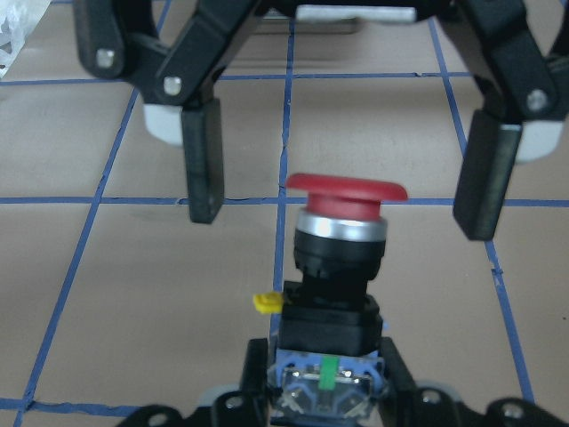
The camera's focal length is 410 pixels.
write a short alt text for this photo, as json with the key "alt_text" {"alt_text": "a black robot gripper open around a red mushroom-shaped push button, above a tan surface marked with a blue grid"}
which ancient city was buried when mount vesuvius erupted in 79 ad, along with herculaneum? pompeii
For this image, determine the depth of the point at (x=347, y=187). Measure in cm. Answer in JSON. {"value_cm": 11.5}
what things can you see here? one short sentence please there's a red push button with a silver collar, a small yellow piece, black gripper fingers, and a tan surface with blue grid lines.
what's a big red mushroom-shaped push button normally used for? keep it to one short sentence it's usually pressed to stop a machine quickly in an emergency.
